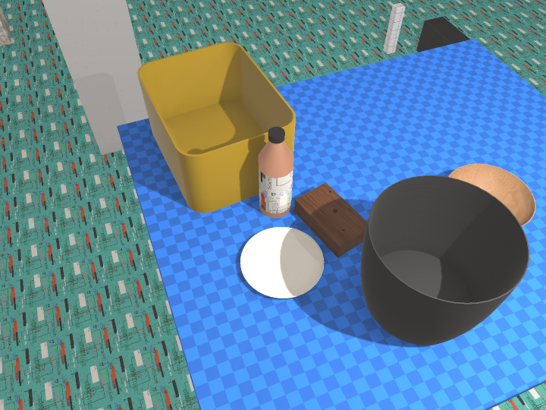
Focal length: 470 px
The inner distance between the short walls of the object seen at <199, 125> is 311 millimetres.
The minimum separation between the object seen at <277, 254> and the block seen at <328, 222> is 17 millimetres.
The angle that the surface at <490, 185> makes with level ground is 46°.
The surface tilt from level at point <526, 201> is 58°.
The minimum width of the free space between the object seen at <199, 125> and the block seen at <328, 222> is 71 millimetres.
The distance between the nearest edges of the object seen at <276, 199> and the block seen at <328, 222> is 9 millimetres.
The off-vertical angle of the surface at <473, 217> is 3°.
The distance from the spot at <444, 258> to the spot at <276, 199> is 338 millimetres.
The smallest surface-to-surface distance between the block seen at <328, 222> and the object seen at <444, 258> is 38 millimetres.
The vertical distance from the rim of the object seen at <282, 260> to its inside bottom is 10 millimetres.
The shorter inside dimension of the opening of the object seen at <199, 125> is 234 millimetres.
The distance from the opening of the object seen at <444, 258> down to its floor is 187 millimetres.
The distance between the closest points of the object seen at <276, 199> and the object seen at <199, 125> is 9 millimetres.
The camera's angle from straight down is 39°.
